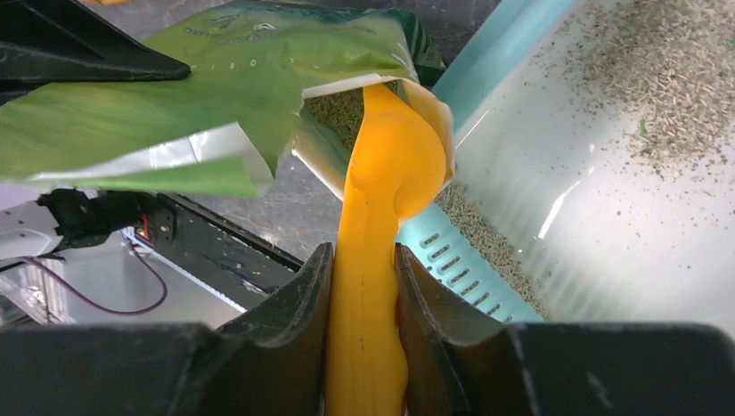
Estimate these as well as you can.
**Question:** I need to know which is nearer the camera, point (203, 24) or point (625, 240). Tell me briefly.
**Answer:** Should be point (203, 24).

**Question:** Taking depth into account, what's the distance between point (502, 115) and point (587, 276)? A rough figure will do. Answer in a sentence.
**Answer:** I get 177 mm.

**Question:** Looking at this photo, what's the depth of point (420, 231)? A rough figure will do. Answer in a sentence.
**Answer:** I'd estimate 327 mm.

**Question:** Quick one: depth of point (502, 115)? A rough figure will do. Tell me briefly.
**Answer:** Close to 364 mm.

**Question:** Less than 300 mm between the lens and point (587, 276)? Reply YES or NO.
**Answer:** NO

